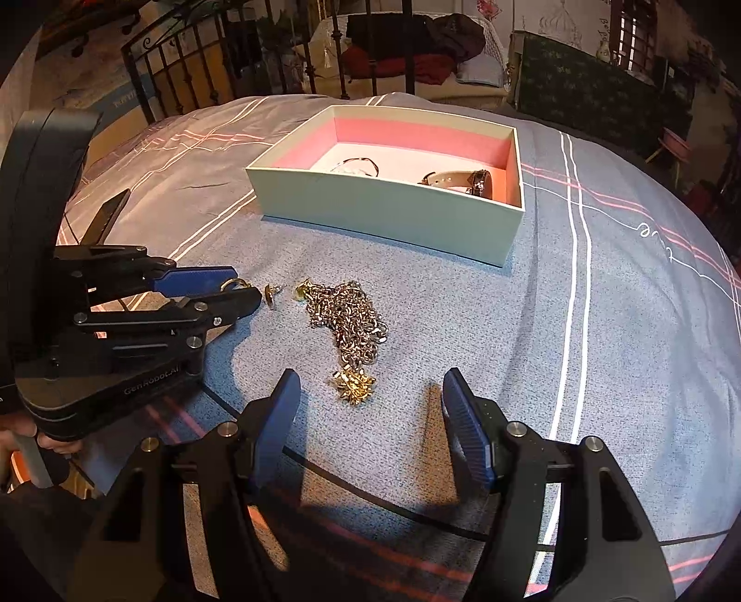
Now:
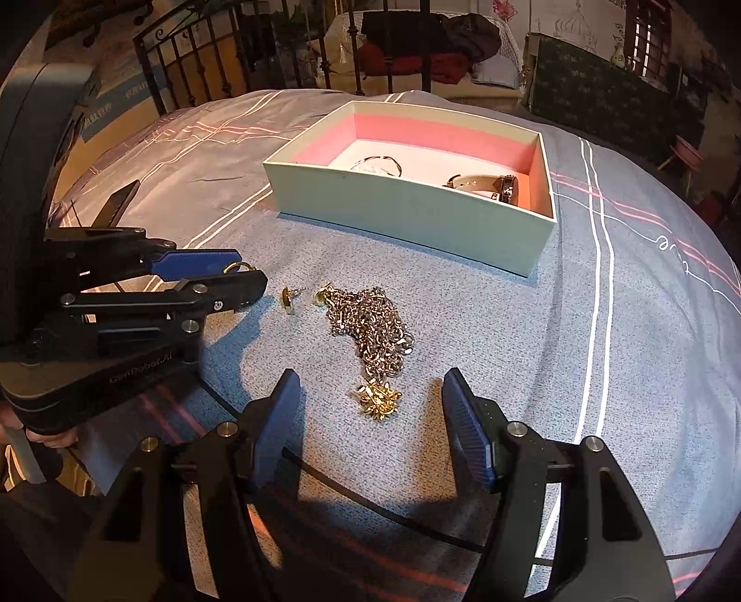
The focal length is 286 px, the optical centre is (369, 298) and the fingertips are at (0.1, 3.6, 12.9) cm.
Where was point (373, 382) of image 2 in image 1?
[348, 368]
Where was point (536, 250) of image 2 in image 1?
[508, 240]
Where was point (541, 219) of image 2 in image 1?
[511, 209]
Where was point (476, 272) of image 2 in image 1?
[450, 264]
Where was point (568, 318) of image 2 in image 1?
[543, 304]
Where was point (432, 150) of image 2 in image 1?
[411, 150]
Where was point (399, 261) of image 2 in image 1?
[375, 256]
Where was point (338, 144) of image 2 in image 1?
[319, 148]
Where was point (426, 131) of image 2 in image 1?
[405, 132]
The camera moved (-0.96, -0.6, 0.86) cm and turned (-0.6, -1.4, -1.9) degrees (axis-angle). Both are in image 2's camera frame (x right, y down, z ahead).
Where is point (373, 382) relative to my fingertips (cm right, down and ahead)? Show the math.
Match in image 1: (348, 368)
Lens distortion: too large to triangulate
Depth ~ 13.3 cm
Right of the camera = (x - centre x) * depth / focal length = (373 - 369) * 13.3 / 286 = 0.2 cm
Down from the camera = (y - centre y) * depth / focal length = (382 - 298) * 13.3 / 286 = 3.9 cm
From the fingertips = (right, down, depth) - fingertips = (0.2, 3.9, 13.3) - (0.1, 3.6, 12.9) = (0.1, 0.3, 0.4) cm
Is that point where the fingertips would close? yes
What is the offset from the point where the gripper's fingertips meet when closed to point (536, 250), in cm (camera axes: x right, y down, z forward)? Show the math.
Match in image 1: (508, 240)
Lens distortion: too large to triangulate
Depth ~ 14.8 cm
Right of the camera ~ 10.0 cm
Down from the camera ~ -2.9 cm
From the fingertips = (right, down, depth) - fingertips = (10.0, -2.9, 14.8) - (0.1, 3.6, 12.9) = (9.9, -6.5, 1.9) cm
Is that point where the fingertips would close? no
